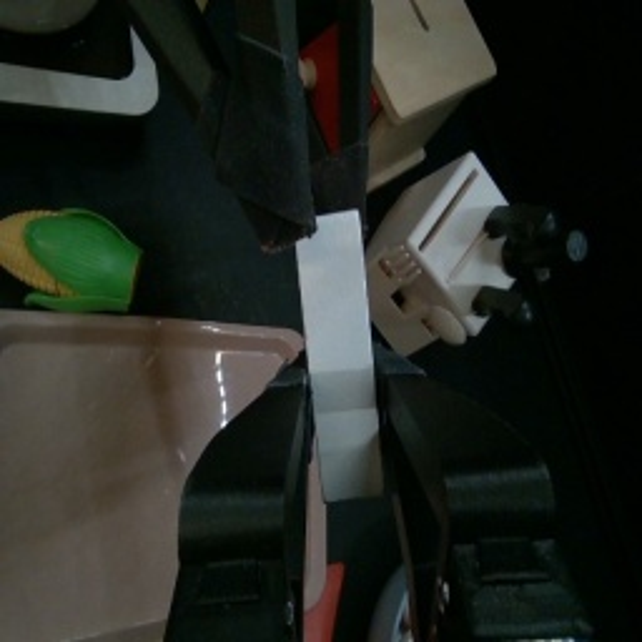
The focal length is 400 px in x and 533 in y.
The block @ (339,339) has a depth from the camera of 11.8cm.
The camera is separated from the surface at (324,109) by 31.6cm.
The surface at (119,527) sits 22.4cm from the camera.
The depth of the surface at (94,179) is 27.4cm.
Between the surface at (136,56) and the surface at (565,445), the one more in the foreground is the surface at (136,56).
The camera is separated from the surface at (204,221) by 30.6cm.
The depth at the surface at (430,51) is 30.2cm.
